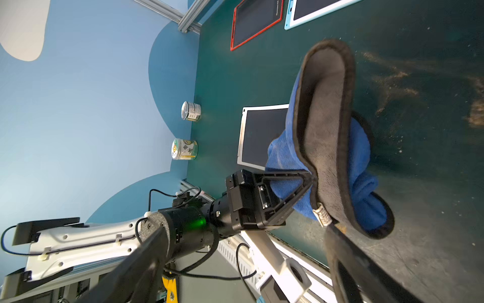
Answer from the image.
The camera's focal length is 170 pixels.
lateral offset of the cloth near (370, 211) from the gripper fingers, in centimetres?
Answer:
Around 13.7 centimetres to the right.
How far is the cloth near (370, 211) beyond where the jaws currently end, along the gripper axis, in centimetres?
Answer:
7.0 centimetres ahead.
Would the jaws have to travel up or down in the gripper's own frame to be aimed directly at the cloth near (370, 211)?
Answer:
Go down.
